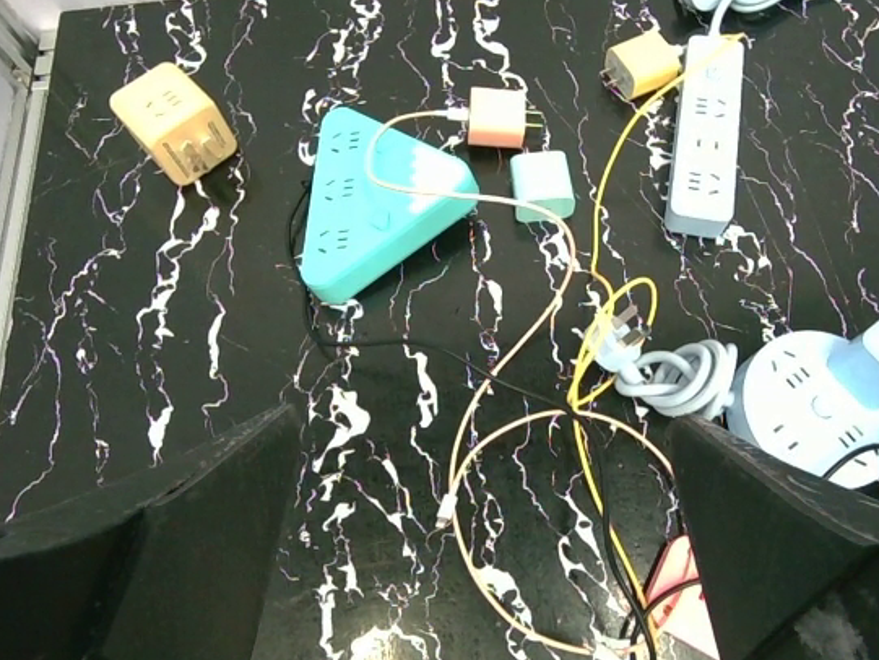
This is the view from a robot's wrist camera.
Prompt: If someone meant to list the teal triangular power strip at (366, 226) and the white power strip at (701, 197) from left to right but mistakenly went right to left, which would they name first, the white power strip at (701, 197) or the teal triangular power strip at (366, 226)? Format: JSON
Response: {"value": "the white power strip"}

Prompt: A curtain is raised over the photo from its bottom edge. Which of the white power strip at (701, 197) or the pale blue plug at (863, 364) gets covered first? Format: JSON
Response: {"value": "the pale blue plug"}

Prompt: Suppose the image were accidentally flipped top-to-bottom. On which side of centre would the white power strip at (701, 197) then be, left or right? Format: JSON
Response: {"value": "right"}

Prompt: If you rotated the image a full 360 degrees, which side of the teal triangular power strip at (366, 226) would the pale blue plug be on, right or left? Format: JSON
Response: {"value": "right"}

Prompt: If a scanner read this picture from top to bottom, which of the pale blue plug or the white power strip at (701, 197) would get scanned first? Format: JSON
Response: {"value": "the white power strip"}

Prompt: If you cut the photo in half but wanted to keep the pale blue plug, which half would you throw away, left or right? Format: JSON
Response: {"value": "left"}

